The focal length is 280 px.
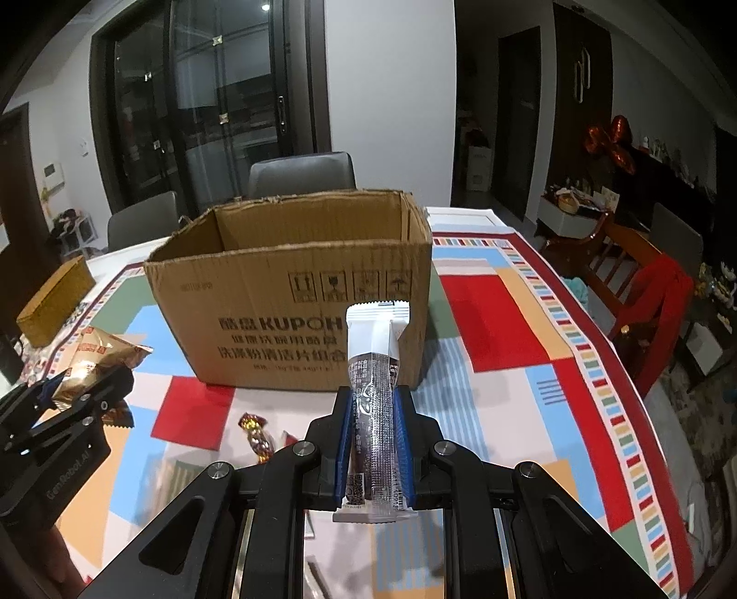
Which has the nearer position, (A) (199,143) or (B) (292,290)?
(B) (292,290)

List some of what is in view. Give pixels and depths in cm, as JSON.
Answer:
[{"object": "slim stick pack", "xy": [376, 396], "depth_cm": 11.0}, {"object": "gold-wrapped candy", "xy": [258, 436], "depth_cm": 20.9}]

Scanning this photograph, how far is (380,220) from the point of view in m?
0.29

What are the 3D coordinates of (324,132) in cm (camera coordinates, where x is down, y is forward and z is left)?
(-85.4, 110.4, 22.1)

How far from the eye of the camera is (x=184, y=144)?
1.12m

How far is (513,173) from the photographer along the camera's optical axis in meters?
2.45

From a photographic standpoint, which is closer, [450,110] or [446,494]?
[446,494]

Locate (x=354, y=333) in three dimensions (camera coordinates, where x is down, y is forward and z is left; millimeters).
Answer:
(8, 133, 9)

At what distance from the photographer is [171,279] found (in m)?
0.18

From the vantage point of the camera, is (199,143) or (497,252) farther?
(199,143)

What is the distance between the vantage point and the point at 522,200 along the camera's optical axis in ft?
7.74

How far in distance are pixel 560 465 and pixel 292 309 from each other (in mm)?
263

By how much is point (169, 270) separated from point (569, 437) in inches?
14.69

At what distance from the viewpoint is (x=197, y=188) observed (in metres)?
1.32

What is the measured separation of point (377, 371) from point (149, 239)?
0.97 meters

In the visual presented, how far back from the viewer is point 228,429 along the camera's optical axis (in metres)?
0.23

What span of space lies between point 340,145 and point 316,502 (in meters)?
1.37

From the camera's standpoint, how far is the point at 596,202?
1652 millimetres
